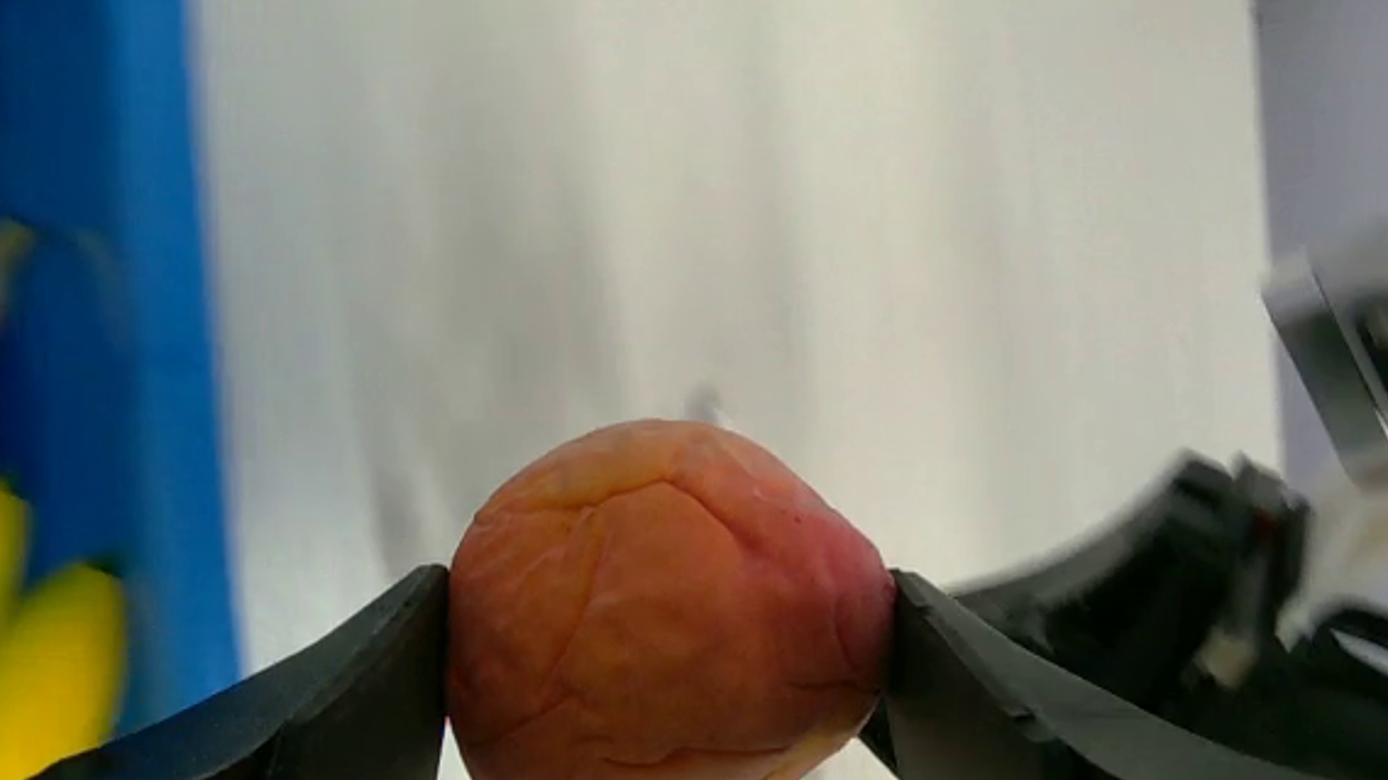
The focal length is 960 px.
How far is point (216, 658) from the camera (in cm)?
20.7
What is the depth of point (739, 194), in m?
0.442
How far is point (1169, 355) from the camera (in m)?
0.648
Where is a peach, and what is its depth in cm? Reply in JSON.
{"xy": [670, 617], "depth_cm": 11.9}
